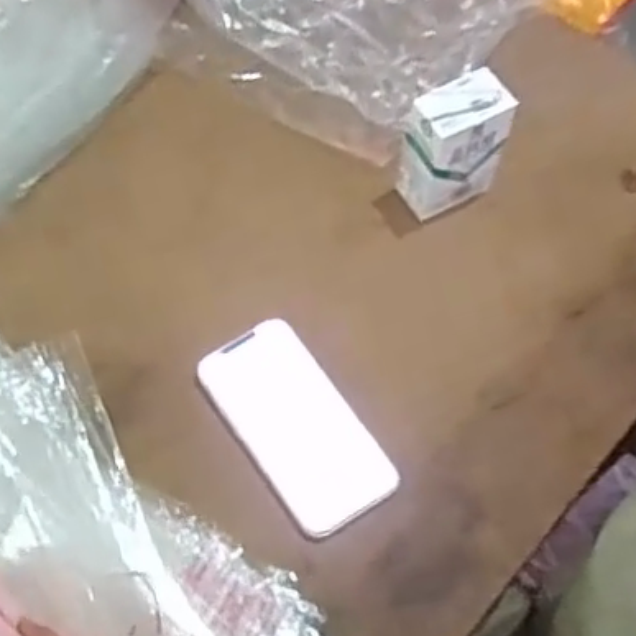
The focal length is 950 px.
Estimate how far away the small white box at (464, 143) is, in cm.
73.2
